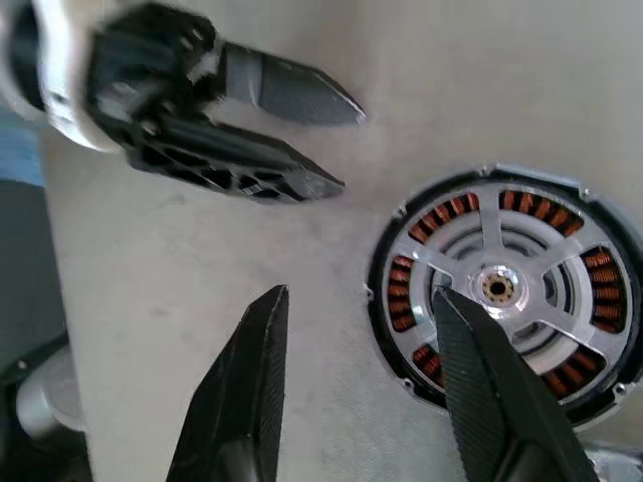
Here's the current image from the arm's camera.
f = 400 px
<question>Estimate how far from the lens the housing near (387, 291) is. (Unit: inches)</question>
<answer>around 5.6 inches</answer>
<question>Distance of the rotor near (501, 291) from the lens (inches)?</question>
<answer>around 4.9 inches</answer>
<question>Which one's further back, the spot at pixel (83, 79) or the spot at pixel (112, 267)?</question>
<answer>the spot at pixel (112, 267)</answer>
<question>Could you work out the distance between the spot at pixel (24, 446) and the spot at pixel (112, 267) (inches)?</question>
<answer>around 5.5 inches</answer>
